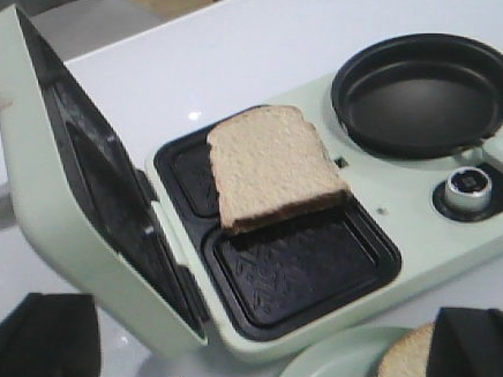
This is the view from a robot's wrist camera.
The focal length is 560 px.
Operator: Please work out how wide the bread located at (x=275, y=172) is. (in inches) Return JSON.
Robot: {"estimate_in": 3.8}
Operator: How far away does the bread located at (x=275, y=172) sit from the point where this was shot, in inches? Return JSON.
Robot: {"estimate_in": 18.7}
